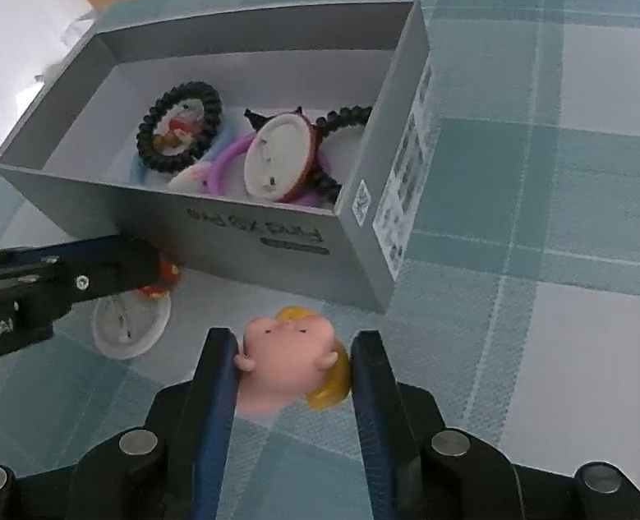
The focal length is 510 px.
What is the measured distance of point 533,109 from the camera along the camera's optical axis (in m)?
0.199

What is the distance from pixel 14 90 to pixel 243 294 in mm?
1070

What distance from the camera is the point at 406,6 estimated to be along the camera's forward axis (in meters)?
0.165

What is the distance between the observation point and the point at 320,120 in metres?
0.212

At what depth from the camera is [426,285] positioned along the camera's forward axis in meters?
0.178

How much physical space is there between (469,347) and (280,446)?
0.071m

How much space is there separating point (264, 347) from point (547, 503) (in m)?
0.071

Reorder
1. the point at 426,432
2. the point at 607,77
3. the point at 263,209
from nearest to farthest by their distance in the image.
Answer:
the point at 426,432, the point at 263,209, the point at 607,77

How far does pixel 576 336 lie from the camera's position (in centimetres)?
15.1

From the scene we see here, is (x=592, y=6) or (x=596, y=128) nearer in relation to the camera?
(x=596, y=128)

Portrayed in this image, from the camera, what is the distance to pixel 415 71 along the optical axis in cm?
16.6

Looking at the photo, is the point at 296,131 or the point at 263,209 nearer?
the point at 263,209

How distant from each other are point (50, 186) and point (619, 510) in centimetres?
21.5

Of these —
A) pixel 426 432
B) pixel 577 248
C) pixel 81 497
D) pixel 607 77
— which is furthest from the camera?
pixel 607 77

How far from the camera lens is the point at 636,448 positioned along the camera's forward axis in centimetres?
12.6

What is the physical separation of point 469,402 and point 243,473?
3.11 inches

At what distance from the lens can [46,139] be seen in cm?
22.5

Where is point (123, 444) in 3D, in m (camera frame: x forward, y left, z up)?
(0.077, 0.033, -0.032)

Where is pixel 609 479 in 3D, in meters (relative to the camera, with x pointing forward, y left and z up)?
(0.067, -0.047, -0.037)

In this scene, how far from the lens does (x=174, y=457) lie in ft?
0.256

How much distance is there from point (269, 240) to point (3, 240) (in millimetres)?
213

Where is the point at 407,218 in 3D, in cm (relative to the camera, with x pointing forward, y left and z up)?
(18.4, -3.2, 1.5)

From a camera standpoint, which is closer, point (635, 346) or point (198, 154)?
point (635, 346)
